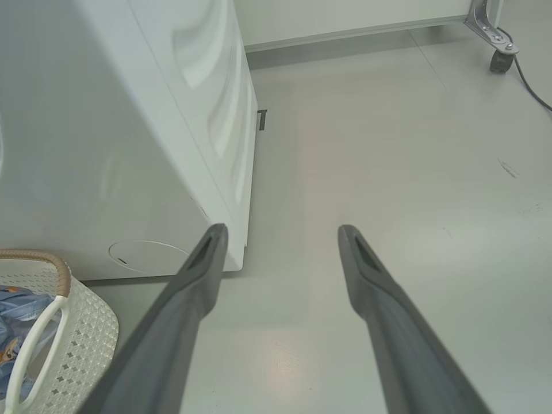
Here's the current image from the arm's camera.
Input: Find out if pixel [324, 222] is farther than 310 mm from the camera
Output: yes
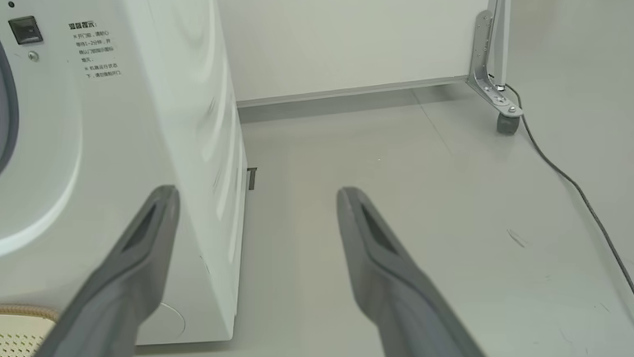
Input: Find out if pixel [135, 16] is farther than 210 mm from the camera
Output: yes
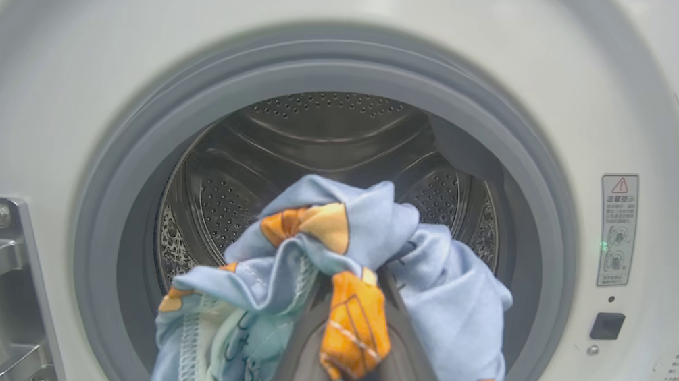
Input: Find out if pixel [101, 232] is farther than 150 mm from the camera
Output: yes
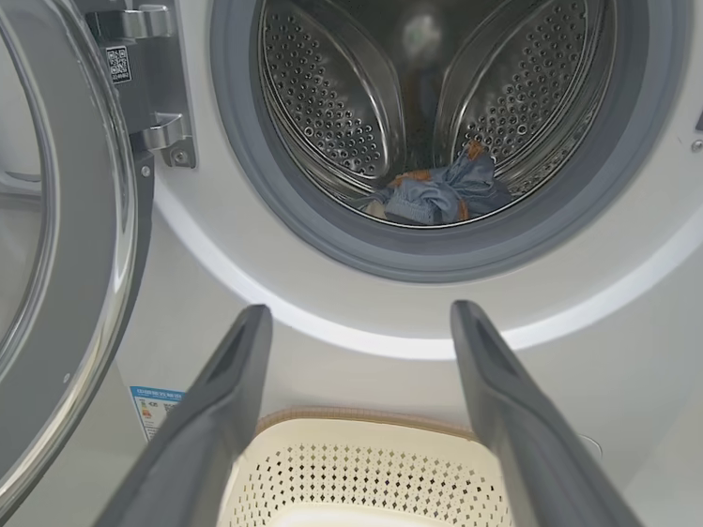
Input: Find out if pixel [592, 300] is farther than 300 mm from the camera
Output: yes
